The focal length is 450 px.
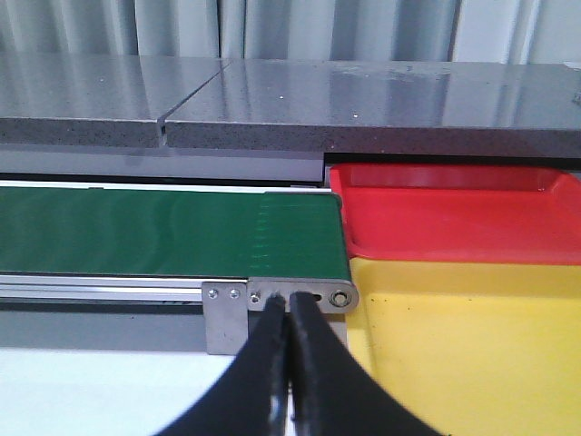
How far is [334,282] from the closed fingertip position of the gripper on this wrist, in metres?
0.212

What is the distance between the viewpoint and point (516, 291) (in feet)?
1.359

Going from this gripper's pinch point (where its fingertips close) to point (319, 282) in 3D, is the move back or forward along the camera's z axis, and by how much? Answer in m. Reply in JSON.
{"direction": "forward", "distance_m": 0.209}

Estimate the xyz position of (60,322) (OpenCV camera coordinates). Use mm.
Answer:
(-196, 99, 389)

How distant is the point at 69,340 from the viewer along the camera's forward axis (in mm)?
369

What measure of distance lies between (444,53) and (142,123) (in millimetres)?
888

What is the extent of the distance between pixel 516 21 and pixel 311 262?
3.466ft

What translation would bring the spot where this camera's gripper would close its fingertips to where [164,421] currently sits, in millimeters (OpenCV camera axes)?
(-85, 110, 184)

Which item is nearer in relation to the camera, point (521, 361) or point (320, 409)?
point (320, 409)

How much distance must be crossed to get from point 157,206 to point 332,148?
10.67 inches

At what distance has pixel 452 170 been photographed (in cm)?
62.2

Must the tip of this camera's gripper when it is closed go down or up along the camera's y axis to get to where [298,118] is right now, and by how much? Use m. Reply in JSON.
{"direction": "up", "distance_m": 0.156}

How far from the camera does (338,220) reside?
412 millimetres

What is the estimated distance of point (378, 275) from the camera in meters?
0.419

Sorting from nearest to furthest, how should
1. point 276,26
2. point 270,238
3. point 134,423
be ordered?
point 134,423 < point 270,238 < point 276,26

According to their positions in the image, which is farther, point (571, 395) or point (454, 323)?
point (454, 323)

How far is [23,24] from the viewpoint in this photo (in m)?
1.271

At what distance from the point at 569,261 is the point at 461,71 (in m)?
0.702

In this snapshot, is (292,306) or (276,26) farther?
(276,26)

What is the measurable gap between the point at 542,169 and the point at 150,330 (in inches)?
21.36

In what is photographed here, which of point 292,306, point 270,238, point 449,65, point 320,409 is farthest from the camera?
point 449,65

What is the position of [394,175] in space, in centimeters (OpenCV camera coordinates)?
(15.1, -4.5, 63.0)

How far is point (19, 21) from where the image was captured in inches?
49.64

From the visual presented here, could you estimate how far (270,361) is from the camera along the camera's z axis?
8.1 cm

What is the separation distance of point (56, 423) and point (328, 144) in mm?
437

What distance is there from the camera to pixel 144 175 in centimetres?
66.3

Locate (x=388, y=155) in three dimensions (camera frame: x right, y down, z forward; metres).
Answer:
(0.143, -0.073, 0.631)
